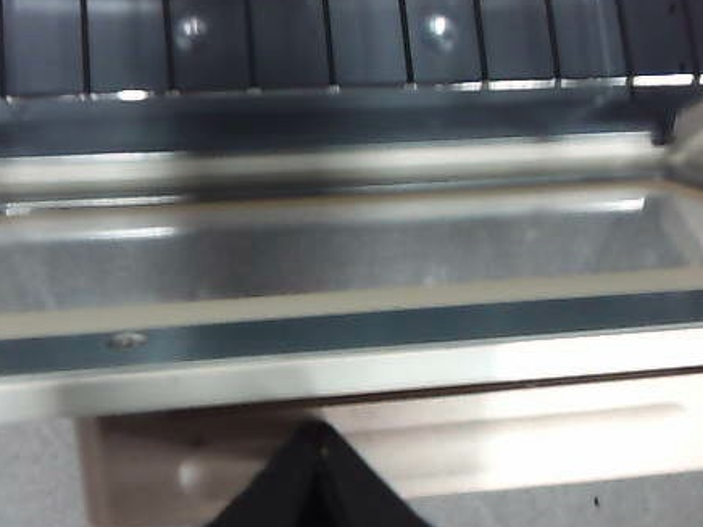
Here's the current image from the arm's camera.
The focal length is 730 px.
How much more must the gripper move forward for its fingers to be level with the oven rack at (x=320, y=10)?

181 mm along the approach axis.

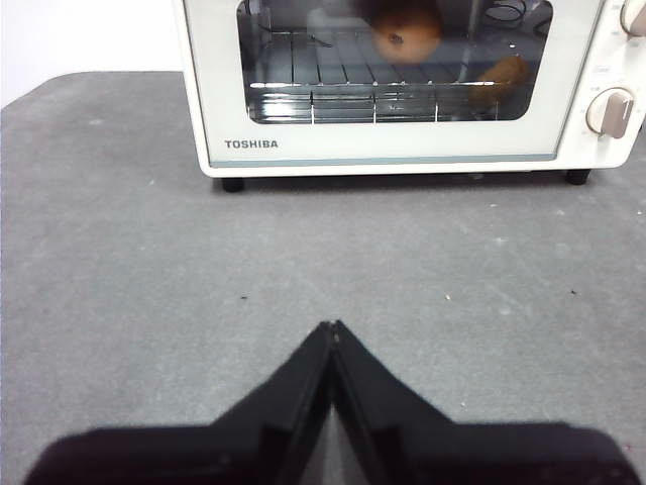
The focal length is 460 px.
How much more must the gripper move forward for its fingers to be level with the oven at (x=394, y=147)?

283 mm along the approach axis.

